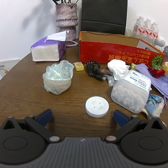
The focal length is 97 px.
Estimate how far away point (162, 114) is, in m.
0.15
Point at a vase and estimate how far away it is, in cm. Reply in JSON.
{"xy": [66, 18], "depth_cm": 42.9}
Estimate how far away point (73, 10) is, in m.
0.42
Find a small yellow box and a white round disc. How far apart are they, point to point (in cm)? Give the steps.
Small yellow box: at (79, 66), depth ~ 26.4 cm
White round disc: at (97, 109), depth ~ 15.9 cm
Difference across the image ~ 10.0 cm
Depth difference = 26.4 - 15.9 = 10.5 cm
Straight-line distance = sqrt(difference across the image**2 + depth difference**2) = sqrt(10.0**2 + 10.5**2) = 14.5 cm
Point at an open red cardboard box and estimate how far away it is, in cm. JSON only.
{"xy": [115, 54], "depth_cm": 27.3}
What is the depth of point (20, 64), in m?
0.31
